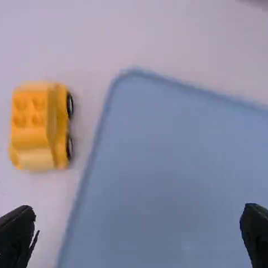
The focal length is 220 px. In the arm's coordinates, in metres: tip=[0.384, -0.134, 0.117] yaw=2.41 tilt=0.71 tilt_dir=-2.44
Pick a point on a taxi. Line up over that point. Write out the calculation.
Taxi: at (40, 126)
Spot straight below the gripper: (123, 201)
Gap right in the picture ≈ -0.081 m
Gap up in the picture ≈ 0.071 m
Picture right, in the arm's axes = (cos(yaw), sin(yaw)) = (cos(2.41), sin(2.41)) = (-0.744, 0.668)
Picture up, in the arm's axes = (-sin(yaw), cos(yaw)) = (-0.668, -0.744)
Move = gap right * picture right + gap up * picture up = -0.081 * (-0.744, 0.668) + 0.071 * (-0.668, -0.744) = (0.013, -0.107) m
Target = tip + move = (0.384, -0.134) + (0.013, -0.107) = (0.397, -0.241) m
Distance to move = sqrt(0.013^2 + (-0.107)^2) = 0.108 m
Lined up already (within 0.02 m)? 0.108 >= 0.02, so no
